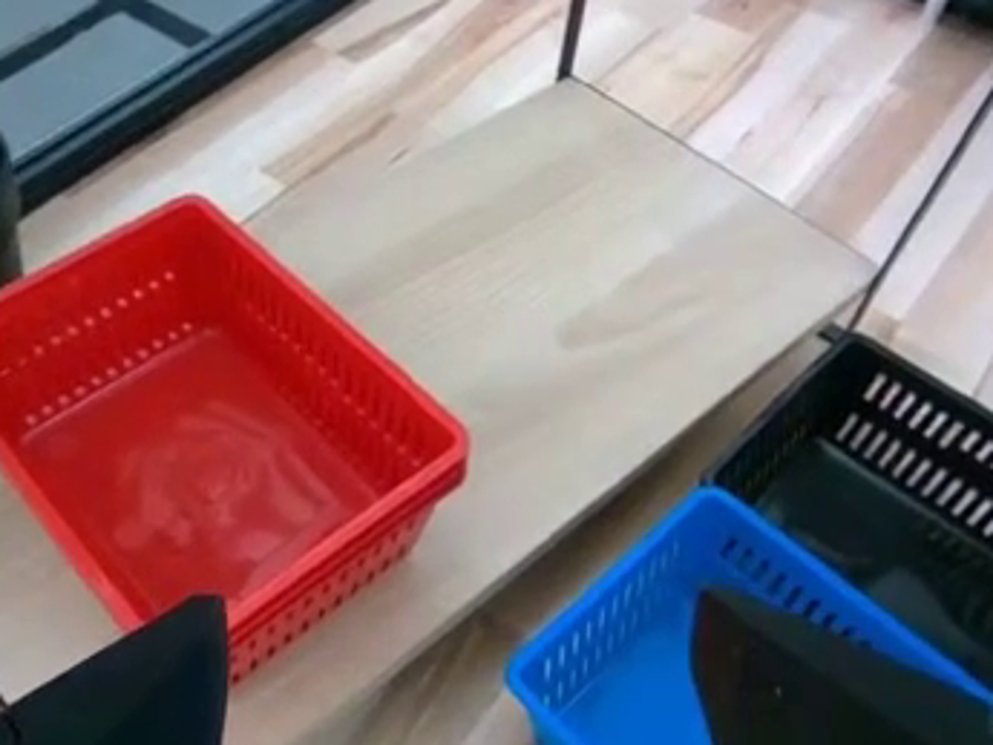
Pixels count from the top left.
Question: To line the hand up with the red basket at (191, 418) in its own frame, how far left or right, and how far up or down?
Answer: Left: 0.081 m, then down: 0.047 m.

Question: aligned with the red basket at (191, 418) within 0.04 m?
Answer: No.

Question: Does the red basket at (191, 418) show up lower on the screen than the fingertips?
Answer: No.

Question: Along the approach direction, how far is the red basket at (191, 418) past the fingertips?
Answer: About 0.246 m.

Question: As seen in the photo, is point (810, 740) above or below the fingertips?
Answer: Below.

